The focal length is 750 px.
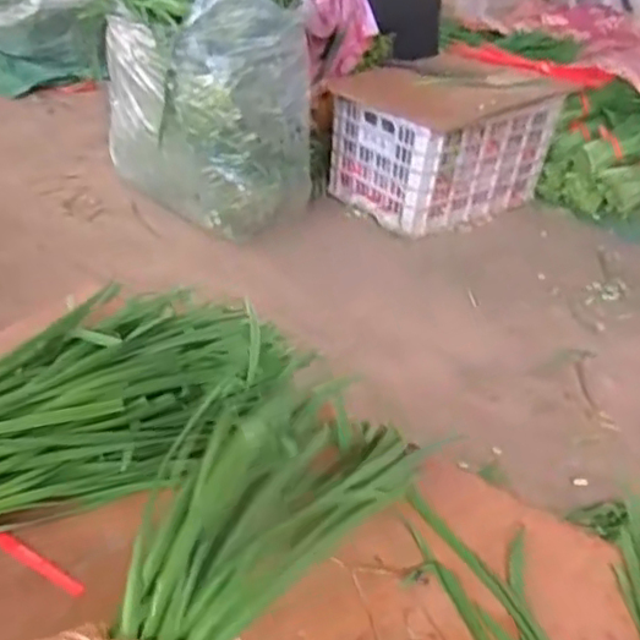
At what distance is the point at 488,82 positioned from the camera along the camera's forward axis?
189.6 centimetres

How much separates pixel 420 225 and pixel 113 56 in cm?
84.2

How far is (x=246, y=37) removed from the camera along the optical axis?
5.191ft

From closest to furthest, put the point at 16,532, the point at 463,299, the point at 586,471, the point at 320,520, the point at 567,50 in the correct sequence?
1. the point at 320,520
2. the point at 16,532
3. the point at 586,471
4. the point at 463,299
5. the point at 567,50

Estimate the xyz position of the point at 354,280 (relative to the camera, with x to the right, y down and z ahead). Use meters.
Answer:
(0.071, -0.081, 1.651)

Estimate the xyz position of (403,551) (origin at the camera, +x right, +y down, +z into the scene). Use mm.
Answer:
(65, 182, 578)

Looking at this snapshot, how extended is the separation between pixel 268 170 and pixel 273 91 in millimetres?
166

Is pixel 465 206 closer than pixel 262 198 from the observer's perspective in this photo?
No

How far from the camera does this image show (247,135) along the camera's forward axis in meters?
1.656

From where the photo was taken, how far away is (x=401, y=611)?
0.542 m

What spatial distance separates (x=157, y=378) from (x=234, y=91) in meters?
1.128

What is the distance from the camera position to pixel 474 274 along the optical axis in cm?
173.4

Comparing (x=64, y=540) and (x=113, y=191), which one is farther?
(x=113, y=191)

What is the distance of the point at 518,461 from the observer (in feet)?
4.175

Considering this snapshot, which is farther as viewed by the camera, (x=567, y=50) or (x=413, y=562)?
(x=567, y=50)

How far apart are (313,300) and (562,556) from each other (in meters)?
1.032

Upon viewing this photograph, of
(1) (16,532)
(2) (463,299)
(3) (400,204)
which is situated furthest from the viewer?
(3) (400,204)

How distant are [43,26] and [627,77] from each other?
5.999ft

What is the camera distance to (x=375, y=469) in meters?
0.565

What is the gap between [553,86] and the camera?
1.941 metres

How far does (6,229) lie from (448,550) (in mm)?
1546

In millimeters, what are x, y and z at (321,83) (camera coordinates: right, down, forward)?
(-3, -620, 2077)

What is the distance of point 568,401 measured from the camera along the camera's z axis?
1410 mm
